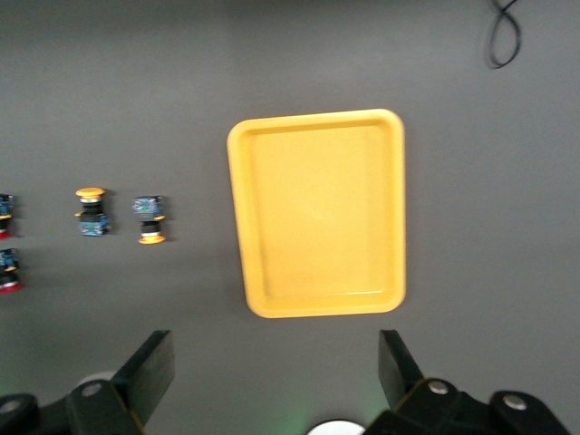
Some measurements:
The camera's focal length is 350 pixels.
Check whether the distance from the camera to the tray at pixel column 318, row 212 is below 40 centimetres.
no
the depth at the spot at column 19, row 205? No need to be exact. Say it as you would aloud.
sixty-two centimetres
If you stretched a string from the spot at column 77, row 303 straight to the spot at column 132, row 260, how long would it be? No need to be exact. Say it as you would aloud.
fifteen centimetres
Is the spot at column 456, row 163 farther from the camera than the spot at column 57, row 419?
yes
